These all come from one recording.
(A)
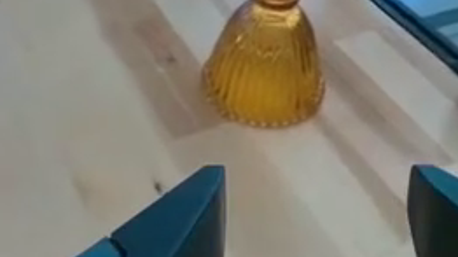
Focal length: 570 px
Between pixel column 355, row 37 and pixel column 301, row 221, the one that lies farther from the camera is pixel column 355, row 37.
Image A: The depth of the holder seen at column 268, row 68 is 30 cm.
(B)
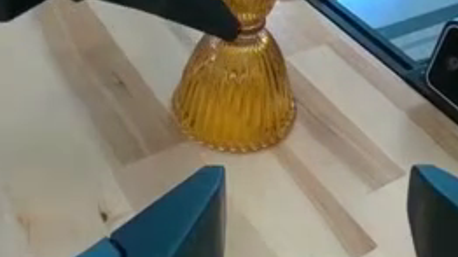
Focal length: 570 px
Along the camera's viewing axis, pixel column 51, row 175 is 29 cm out.
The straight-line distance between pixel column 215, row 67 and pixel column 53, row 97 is 10 cm.
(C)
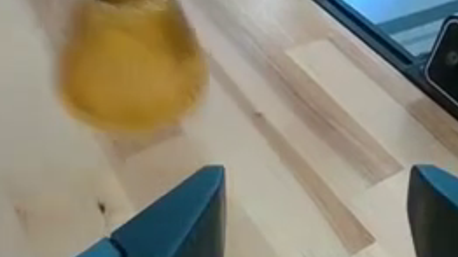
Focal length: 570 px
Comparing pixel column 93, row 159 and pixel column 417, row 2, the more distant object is pixel column 417, row 2.
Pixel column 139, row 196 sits 28 cm from the camera.
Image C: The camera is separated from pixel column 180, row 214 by 8 cm.
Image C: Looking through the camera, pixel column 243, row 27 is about 38 cm away.
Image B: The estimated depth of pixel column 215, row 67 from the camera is 29 cm.
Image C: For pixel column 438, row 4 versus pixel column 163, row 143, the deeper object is pixel column 438, row 4.
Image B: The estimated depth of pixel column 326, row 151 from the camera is 31 cm.
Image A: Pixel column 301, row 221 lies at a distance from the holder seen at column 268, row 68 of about 8 cm.
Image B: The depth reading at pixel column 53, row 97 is 33 cm.
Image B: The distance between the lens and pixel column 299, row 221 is 27 cm.
